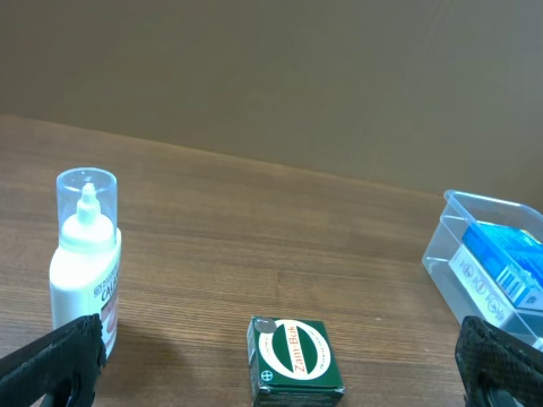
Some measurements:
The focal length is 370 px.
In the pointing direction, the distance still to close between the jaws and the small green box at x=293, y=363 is 11.3 cm.
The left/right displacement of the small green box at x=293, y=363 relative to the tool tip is 0.8 cm to the right.
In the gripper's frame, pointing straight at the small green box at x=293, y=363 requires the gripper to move down.
